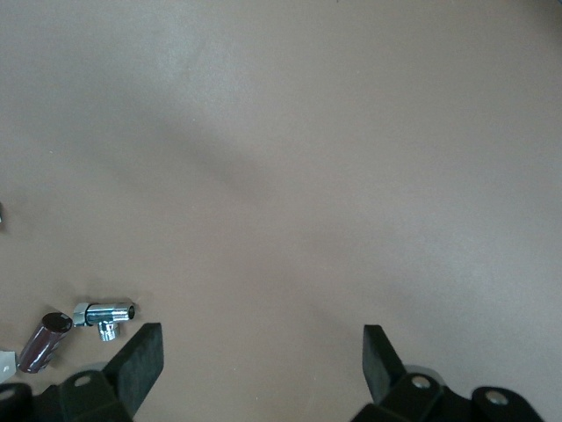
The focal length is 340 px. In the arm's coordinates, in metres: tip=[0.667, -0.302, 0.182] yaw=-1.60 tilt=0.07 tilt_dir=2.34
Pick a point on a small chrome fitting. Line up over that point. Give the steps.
Small chrome fitting: pixel (110, 316)
Going straight down, the gripper lands at: (282, 251)
Offset right in the picture ~ -0.180 m
Offset up in the picture ~ -0.064 m
Picture right, in the arm's axes = (cos(yaw), sin(yaw)) = (cos(-1.60), sin(-1.60)) = (-0.029, -1.000)
Picture up, in the arm's axes = (-sin(yaw), cos(yaw)) = (1.000, -0.029)
Move = offset right * picture right + offset up * picture up = -0.180 * (-0.029, -1.000) + (-0.064) * (1.000, -0.029) = (-0.059, 0.182) m
Target = tip + move = (0.667, -0.302) + (-0.059, 0.182) = (0.608, -0.120) m
Distance to move = sqrt((-0.059)**2 + 0.182**2) = 0.191 m
Lined up before moving (within 0.02 m)? 0.191 >= 0.02, so no
